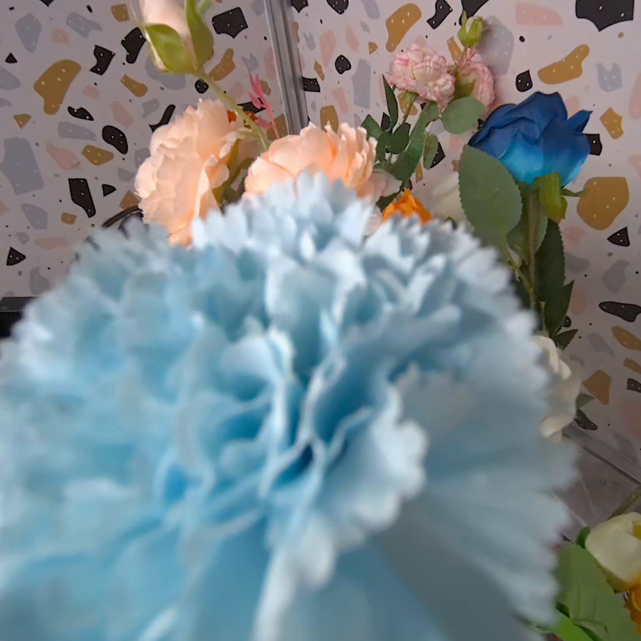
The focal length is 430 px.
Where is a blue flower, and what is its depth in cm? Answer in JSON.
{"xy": [532, 136], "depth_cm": 24.6}
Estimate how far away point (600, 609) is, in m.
0.238
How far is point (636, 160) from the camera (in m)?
0.467
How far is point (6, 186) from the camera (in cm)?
60.5
